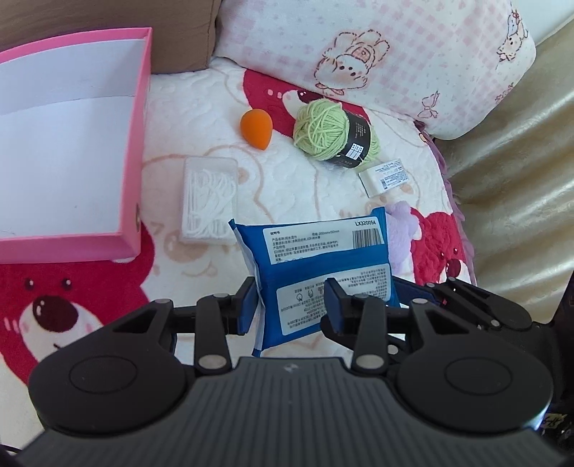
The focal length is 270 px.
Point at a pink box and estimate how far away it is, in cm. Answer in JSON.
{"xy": [96, 135], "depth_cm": 23.7}
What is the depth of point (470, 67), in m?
0.353
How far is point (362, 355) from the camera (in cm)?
6.1
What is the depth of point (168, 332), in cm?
7.8
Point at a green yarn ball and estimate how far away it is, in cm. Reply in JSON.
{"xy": [321, 124], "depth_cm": 29.7}
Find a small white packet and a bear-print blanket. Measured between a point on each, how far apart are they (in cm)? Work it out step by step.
Small white packet: pixel (387, 175), depth ≈ 38.4 cm
Bear-print blanket: pixel (319, 190), depth ≈ 34.5 cm
Offset across the image ≈ 11.3 cm
Depth offset = 38.4 - 34.5 = 3.9 cm
Distance = √(offset across the image² + depth offset²) = √(11.3² + 3.9²) = 12.0 cm
